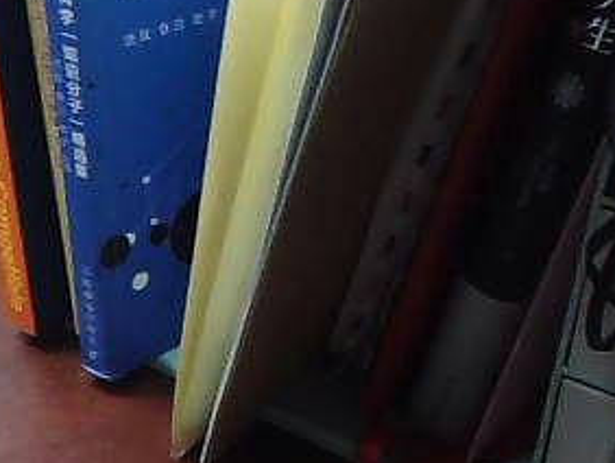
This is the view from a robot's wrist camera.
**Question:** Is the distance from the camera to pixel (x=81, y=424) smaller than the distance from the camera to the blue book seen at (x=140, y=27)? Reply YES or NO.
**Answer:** NO

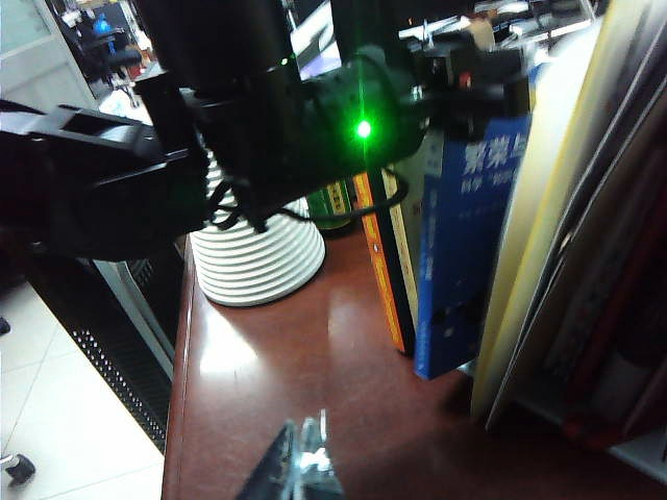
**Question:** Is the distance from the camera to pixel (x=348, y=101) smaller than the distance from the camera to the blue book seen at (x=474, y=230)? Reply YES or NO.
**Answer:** YES

